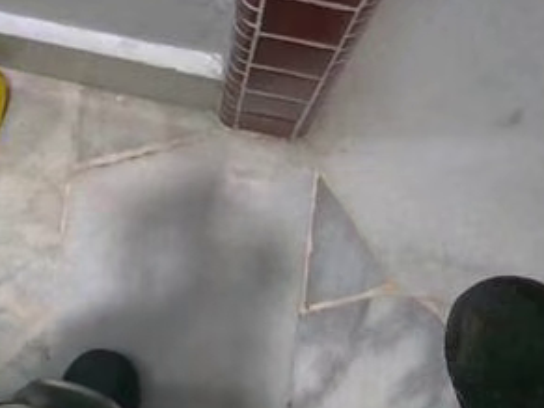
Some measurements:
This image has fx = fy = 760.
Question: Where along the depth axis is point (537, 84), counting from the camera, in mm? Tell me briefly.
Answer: The camera sees point (537, 84) at a depth of 704 mm.

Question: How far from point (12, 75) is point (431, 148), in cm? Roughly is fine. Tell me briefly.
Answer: The direct distance between point (431, 148) and point (12, 75) works out to 37 cm.

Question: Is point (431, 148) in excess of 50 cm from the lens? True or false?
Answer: true

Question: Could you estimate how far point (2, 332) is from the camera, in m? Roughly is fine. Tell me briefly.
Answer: The depth of point (2, 332) is 0.61 m.

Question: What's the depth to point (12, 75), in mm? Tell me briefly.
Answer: The distance between the lens and point (12, 75) is 646 mm.

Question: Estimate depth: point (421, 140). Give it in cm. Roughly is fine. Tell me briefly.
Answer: From the lens, point (421, 140) is about 68 cm away.

